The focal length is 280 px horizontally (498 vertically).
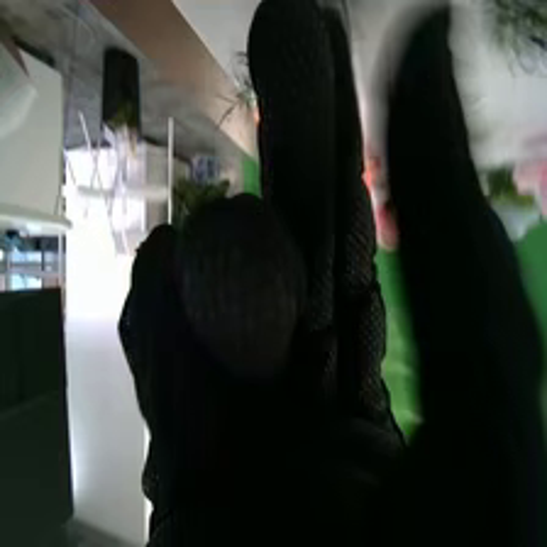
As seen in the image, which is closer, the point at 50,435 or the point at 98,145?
the point at 50,435

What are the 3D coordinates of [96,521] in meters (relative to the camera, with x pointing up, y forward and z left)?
(-1.415, 2.750, 1.809)

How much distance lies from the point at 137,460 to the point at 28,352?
2.33 metres

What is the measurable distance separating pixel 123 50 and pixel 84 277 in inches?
67.58

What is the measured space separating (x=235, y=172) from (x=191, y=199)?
0.51m

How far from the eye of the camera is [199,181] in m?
2.85

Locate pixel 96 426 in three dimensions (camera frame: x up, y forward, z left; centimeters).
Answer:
(-88.0, 276.5, 181.7)

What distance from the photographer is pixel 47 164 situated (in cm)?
176.3

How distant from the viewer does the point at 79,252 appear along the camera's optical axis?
109.99 inches

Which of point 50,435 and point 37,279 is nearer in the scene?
point 50,435

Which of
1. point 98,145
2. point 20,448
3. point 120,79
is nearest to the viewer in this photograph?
point 20,448

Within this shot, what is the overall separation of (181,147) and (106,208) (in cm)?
76.6

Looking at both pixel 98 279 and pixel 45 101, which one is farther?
pixel 98 279

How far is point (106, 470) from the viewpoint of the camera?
8.976 ft

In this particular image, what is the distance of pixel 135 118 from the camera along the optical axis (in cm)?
172.4

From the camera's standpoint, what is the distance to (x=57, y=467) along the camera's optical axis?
2.343ft

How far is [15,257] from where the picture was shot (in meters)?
3.36

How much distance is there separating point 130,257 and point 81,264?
607mm

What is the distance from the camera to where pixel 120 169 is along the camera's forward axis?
2481mm

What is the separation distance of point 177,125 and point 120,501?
2.12 metres

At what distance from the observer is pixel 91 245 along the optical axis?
275.9 cm

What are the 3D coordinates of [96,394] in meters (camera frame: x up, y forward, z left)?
(-0.699, 2.767, 1.817)

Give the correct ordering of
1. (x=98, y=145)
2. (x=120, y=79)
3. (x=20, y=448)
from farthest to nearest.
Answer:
(x=98, y=145)
(x=120, y=79)
(x=20, y=448)
